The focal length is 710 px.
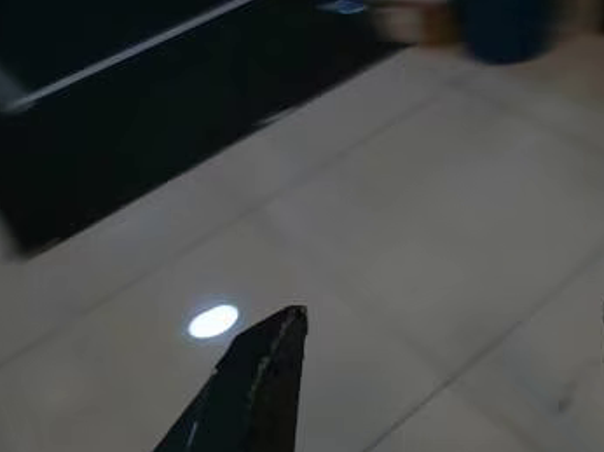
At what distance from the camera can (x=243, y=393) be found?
0.282 feet

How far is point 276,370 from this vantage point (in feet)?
0.32

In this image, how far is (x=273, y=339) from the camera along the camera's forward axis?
0.10 m

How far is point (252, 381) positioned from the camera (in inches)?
3.49

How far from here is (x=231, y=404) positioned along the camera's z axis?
85 millimetres

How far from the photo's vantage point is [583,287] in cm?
103.0

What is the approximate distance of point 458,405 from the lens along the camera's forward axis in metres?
0.94
